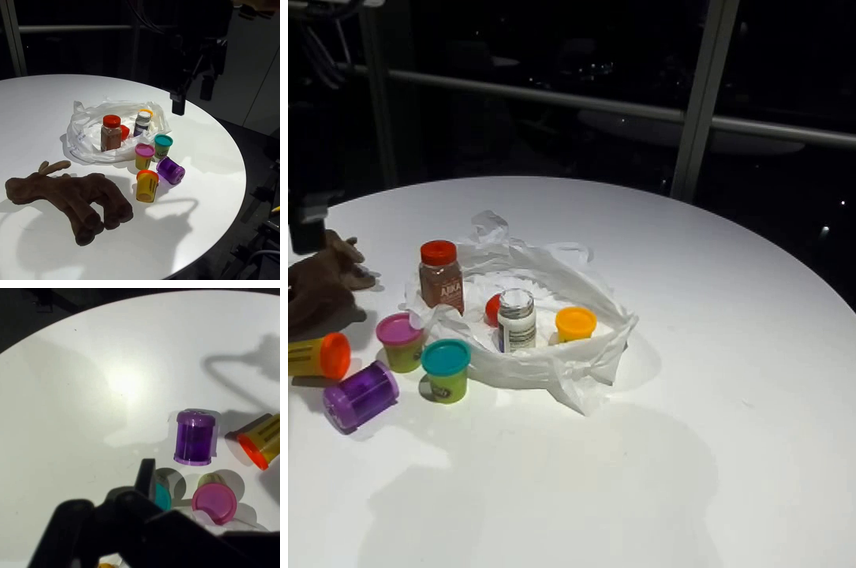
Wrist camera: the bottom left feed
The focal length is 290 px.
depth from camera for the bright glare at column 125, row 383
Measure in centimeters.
Roughly 36.8 centimeters.
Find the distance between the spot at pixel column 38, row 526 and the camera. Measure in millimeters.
Roughly 431 millimeters.
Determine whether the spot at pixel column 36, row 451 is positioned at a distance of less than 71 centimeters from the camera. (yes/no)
Yes.
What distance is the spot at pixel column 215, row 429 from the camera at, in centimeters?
Roughly 35.4 centimeters.
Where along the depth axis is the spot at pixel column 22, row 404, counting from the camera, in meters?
Roughly 0.402 meters.
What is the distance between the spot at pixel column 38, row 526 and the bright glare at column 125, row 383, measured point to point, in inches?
Roughly 9.5 inches.
